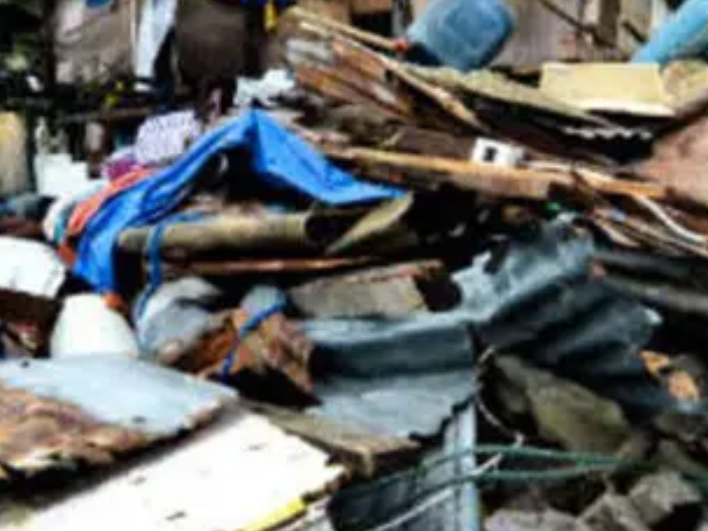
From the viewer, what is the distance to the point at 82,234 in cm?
627

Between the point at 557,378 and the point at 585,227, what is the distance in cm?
101

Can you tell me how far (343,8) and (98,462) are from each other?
1291 cm

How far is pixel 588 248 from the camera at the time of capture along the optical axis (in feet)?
15.6

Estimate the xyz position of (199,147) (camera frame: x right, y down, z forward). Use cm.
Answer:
(-104, -78, 619)

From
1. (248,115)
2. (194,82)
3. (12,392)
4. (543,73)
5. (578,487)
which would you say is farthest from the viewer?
(194,82)

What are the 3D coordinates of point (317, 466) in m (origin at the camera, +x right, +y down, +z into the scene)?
(-0.13, 0.72, 3.31)

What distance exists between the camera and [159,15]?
1596cm

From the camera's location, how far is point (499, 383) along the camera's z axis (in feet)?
16.1

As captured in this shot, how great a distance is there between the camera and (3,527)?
10.4ft

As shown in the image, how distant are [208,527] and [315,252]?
2.53 m

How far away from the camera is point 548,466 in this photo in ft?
15.0

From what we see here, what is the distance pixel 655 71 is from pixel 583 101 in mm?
946

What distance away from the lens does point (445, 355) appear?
476 cm

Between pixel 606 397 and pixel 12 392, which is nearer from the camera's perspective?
pixel 12 392

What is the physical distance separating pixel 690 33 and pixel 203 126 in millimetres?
5251

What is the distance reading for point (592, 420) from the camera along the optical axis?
480 cm

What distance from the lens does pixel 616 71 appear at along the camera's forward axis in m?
8.37

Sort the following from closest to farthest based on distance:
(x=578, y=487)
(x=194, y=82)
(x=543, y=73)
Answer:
(x=578, y=487) → (x=543, y=73) → (x=194, y=82)

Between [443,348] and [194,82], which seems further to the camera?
[194,82]

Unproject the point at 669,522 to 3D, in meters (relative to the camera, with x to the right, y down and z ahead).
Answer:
(1.47, 1.21, 4.42)

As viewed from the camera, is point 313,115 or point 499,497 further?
point 313,115

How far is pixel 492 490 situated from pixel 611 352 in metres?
1.01
